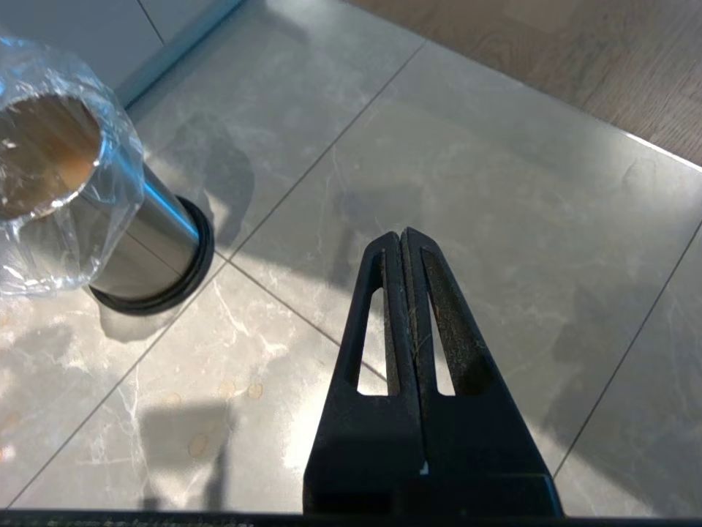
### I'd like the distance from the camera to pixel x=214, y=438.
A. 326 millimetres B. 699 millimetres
B.

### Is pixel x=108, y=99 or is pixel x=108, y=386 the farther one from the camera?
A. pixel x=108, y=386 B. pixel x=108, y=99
A.

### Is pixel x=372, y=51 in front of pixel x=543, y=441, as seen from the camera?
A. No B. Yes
A.

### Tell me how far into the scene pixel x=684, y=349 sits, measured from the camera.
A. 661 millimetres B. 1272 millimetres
A.

